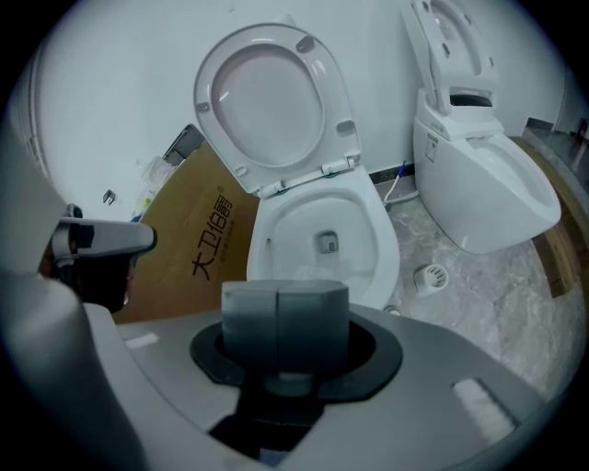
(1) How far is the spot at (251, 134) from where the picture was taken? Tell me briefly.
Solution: About 11.7 inches from the camera.
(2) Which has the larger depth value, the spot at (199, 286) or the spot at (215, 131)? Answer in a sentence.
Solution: The spot at (199, 286) is further away.
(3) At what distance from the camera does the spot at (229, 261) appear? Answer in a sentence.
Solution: I'd estimate 19.6 inches.
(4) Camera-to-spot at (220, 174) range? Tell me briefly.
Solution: 21.4 inches or so.
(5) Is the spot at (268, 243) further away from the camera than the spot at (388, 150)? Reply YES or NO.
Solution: NO.
